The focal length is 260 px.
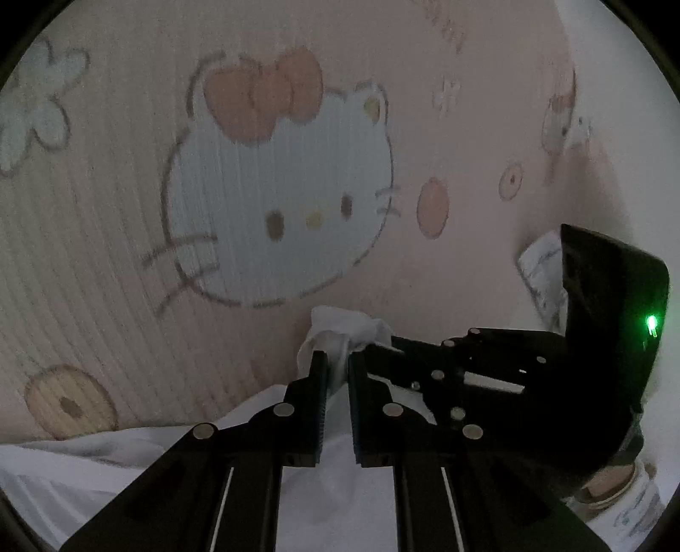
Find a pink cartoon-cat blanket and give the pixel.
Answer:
(128, 255)

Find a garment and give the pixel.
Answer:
(340, 488)

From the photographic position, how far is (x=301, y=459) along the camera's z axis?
0.210 ft
